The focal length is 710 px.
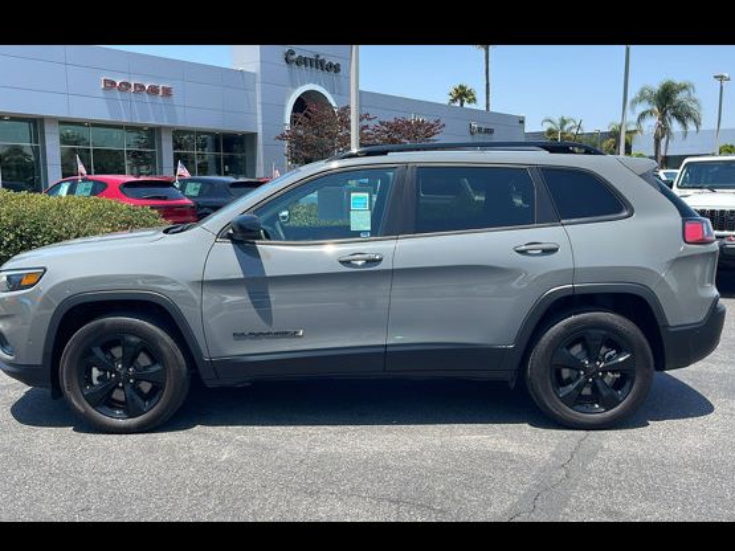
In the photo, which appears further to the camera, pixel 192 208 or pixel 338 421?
pixel 192 208

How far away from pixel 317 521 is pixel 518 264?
2017 millimetres

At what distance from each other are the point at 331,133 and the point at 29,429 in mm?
25405

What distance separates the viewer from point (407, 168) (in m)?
4.61

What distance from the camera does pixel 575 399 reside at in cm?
459

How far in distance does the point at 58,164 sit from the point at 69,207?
57.8ft

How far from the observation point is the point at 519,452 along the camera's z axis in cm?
424

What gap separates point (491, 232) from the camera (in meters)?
4.49

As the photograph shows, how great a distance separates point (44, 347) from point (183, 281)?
1.00 meters

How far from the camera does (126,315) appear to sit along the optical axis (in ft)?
14.7

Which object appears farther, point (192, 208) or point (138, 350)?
point (192, 208)

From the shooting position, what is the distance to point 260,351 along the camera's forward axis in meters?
4.46

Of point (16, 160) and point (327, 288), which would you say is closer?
point (327, 288)

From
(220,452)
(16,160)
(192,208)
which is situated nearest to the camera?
(220,452)

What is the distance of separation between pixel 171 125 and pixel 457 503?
93.3 feet

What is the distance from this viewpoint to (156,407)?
4504 mm

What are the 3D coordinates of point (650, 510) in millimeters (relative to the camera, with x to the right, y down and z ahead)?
(1398, 1160, 3482)

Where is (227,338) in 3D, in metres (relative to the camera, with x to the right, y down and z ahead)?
(-0.89, 0.40, 4.45)

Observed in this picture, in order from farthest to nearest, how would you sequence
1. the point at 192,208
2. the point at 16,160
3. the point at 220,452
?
the point at 16,160
the point at 192,208
the point at 220,452

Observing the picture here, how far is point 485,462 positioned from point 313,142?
26288 mm

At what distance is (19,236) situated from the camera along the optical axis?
10.3 metres

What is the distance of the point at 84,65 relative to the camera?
26076 mm

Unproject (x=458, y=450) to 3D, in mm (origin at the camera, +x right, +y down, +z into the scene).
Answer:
(551, 1059, 4252)
